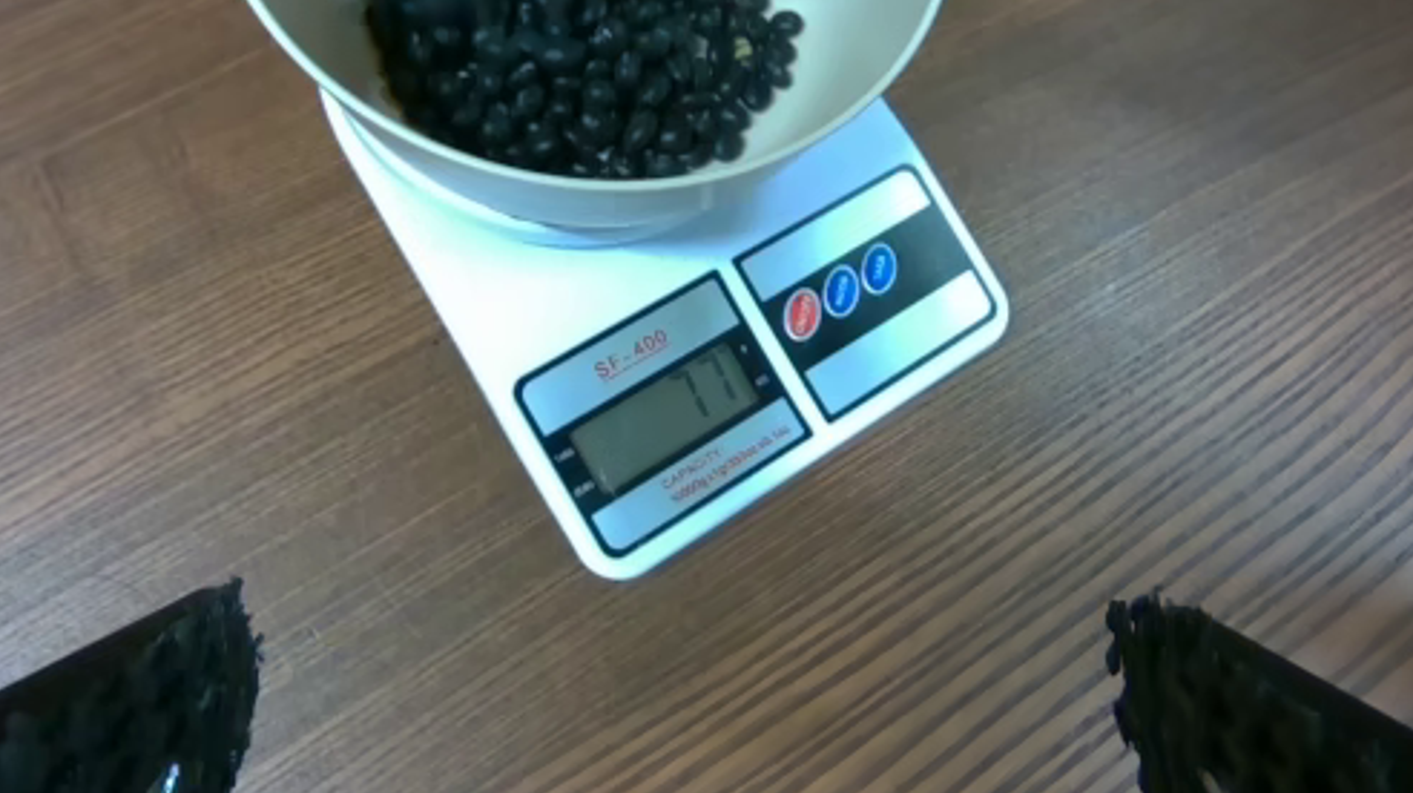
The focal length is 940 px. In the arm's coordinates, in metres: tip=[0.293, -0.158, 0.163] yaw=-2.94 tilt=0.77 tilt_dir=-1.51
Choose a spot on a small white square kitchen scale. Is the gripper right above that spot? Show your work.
Small white square kitchen scale: at (653, 527)
Spot straight below the gripper: (622, 621)
Gap right in the picture: about 0.007 m
Gap up in the picture: about 0.024 m
Picture right, in the arm's axes = (cos(yaw), sin(yaw)) = (cos(-2.94), sin(-2.94)) = (-0.980, -0.200)
Picture up, in the arm's axes = (-sin(yaw), cos(yaw)) = (0.200, -0.980)
Move = gap right * picture right + gap up * picture up = 0.007 * (-0.980, -0.200) + 0.024 * (0.200, -0.980) = (-0.002, -0.025) m
Goal = tip + move = (0.293, -0.158) + (-0.002, -0.025) = (0.291, -0.183) m
Distance to move = sqrt((-0.002)^2 + (-0.025)^2) = 0.025 m
Lined up (within 0.02 m)? 0.025 >= 0.02, so no
